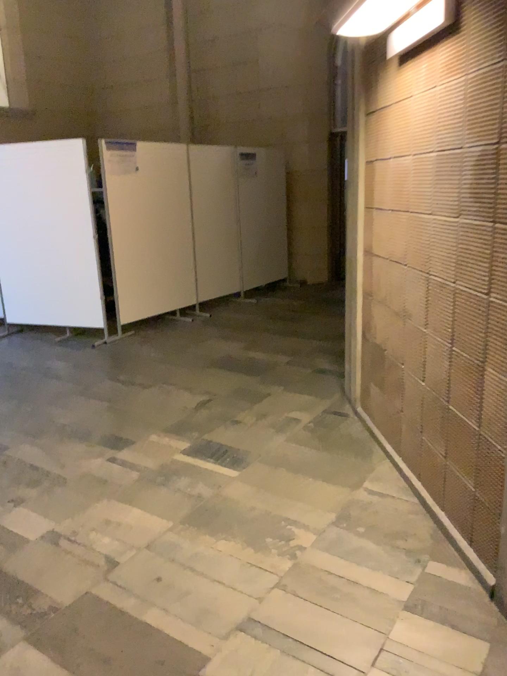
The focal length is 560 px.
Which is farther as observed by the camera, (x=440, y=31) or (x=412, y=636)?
(x=440, y=31)

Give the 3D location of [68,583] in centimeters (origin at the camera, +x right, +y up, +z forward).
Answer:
(-70, -97, 215)

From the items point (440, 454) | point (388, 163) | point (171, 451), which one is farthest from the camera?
point (171, 451)

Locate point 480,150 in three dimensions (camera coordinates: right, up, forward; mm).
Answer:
(788, 622, 1942)

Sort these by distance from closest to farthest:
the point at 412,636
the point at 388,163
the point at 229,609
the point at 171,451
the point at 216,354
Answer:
the point at 412,636 < the point at 229,609 < the point at 388,163 < the point at 171,451 < the point at 216,354

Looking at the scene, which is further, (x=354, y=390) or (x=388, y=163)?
(x=354, y=390)

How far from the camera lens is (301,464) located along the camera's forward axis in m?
3.00

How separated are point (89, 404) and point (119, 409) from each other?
25 cm

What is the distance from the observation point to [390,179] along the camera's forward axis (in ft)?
9.39

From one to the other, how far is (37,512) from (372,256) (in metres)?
2.20

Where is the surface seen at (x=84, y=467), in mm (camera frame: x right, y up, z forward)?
(-902, -735, 3023)

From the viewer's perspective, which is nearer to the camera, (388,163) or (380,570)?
(380,570)

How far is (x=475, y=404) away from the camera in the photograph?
6.95ft

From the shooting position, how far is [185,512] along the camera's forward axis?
2.60m

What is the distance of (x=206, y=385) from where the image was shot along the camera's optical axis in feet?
13.7

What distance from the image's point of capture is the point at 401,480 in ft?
9.20

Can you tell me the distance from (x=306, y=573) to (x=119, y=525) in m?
0.87

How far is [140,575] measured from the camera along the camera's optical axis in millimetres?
2186

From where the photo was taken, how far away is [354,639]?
186cm

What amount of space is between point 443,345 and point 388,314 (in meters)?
0.69

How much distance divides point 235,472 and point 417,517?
3.08ft

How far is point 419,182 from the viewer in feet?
8.16

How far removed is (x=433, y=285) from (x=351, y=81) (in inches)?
65.6
